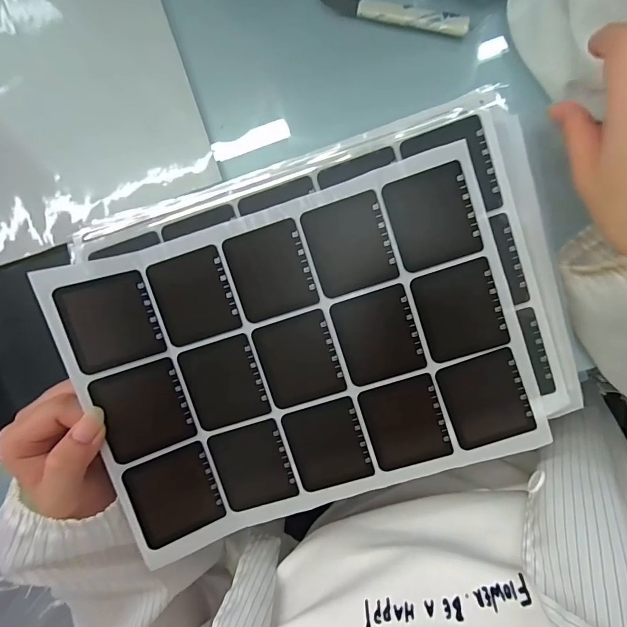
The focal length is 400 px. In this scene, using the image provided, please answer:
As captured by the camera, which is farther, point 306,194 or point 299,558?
point 299,558

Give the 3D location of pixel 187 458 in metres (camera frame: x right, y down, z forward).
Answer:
(-0.081, 0.096, 0.271)

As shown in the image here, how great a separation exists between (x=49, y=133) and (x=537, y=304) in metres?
0.45

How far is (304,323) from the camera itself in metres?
0.26

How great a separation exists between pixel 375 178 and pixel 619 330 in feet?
0.57

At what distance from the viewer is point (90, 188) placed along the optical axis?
470 millimetres

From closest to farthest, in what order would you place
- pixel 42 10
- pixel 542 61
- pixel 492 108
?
pixel 492 108 < pixel 542 61 < pixel 42 10

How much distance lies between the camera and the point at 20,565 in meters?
0.25

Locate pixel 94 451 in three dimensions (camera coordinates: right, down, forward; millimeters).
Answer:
(-128, 82, 250)

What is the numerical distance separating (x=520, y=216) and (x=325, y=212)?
0.12m

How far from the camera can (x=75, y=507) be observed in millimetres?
253

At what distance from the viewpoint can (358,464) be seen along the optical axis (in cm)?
25.8

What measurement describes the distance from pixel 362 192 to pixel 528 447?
0.623 ft

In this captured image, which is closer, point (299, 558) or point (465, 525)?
point (465, 525)

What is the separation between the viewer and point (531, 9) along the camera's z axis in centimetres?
25.8

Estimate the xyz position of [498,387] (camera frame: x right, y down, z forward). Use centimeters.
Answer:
(11.7, 4.6, 23.9)

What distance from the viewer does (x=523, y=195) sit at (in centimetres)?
23.5

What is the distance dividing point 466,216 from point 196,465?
23.5 cm

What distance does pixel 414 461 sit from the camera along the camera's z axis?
253 mm

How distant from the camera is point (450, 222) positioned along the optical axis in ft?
0.79

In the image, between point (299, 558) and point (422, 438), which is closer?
point (422, 438)

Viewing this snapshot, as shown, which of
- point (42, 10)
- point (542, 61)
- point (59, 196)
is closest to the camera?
point (542, 61)

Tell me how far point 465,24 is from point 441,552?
13.73 inches
